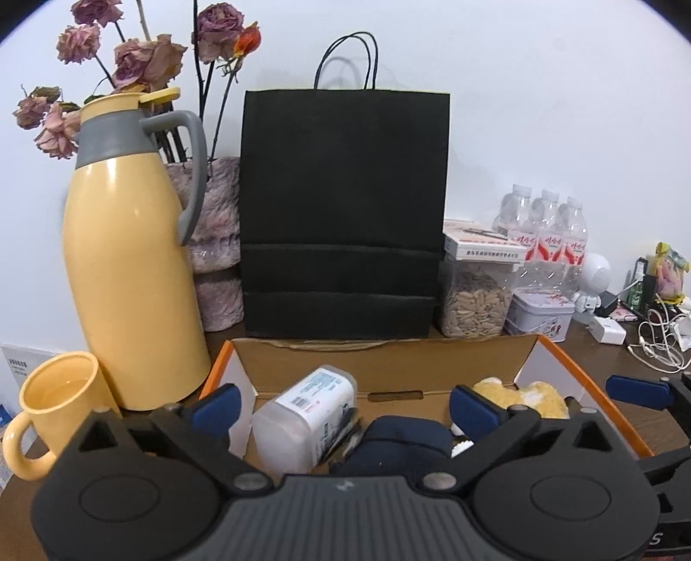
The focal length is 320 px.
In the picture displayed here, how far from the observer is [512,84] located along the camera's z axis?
0.383 m

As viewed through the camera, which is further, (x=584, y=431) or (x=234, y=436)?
(x=234, y=436)

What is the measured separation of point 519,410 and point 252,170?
37.2 centimetres

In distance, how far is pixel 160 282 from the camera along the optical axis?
0.259m

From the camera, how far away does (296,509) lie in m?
0.051

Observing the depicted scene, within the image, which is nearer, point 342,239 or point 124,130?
point 124,130

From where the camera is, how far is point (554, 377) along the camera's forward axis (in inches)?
10.85

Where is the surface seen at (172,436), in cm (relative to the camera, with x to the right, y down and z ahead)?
(-4.8, 3.4, 7.4)

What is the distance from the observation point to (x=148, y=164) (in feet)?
0.752

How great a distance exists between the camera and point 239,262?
1.404 ft

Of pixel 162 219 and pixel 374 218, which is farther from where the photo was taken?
pixel 374 218

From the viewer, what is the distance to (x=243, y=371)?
294 mm

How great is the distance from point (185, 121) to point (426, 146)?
0.263 m

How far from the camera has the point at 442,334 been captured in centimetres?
45.0

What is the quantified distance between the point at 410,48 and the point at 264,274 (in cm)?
41.5

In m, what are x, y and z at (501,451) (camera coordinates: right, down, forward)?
(0.040, 0.036, 0.070)

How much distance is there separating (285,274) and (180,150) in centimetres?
23.0

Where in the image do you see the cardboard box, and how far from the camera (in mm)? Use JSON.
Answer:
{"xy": [384, 352], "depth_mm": 303}
